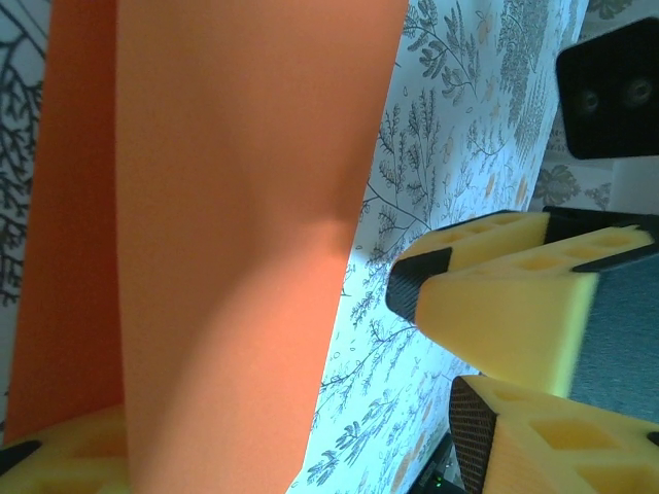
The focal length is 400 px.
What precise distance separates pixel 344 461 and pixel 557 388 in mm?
146

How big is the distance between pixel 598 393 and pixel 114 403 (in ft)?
0.354

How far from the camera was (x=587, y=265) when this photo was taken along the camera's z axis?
9.2cm

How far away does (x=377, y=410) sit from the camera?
22.9 cm

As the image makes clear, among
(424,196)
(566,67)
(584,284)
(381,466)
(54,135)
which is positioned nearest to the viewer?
(54,135)

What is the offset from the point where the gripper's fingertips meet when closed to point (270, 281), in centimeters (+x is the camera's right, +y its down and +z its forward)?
(-1.8, -2.6, 1.1)

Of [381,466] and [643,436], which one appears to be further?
[381,466]

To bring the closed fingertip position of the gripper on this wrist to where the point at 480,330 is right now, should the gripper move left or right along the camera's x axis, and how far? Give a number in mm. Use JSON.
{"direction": "right", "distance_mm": 34}

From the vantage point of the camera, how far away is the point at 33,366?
0.064 meters

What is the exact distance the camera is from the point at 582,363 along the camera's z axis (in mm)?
91

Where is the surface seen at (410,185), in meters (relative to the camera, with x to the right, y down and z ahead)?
(0.034, -0.027, 0.178)

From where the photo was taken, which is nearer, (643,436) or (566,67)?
(643,436)

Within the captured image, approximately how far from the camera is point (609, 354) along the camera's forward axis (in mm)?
93

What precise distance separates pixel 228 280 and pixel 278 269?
0.79 inches

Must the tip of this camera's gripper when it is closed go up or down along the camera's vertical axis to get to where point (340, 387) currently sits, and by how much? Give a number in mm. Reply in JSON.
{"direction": "down", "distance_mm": 26}

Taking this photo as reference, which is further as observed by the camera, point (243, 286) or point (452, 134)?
point (452, 134)

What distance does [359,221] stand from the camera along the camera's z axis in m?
0.147

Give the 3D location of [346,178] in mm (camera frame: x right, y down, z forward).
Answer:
(4, -22, 130)

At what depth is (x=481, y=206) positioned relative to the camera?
312mm

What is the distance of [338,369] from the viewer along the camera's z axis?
0.547 ft

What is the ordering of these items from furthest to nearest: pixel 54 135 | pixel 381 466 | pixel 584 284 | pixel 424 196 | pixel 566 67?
pixel 381 466 → pixel 424 196 → pixel 566 67 → pixel 584 284 → pixel 54 135

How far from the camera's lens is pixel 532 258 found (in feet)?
0.343

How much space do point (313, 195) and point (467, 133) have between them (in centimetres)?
15.0

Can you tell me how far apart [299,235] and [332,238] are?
0.80 inches

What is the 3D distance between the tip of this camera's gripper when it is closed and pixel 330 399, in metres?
0.080

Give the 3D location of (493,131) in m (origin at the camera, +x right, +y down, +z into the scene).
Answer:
(0.113, -0.082, 0.281)

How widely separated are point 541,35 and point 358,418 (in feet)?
1.102
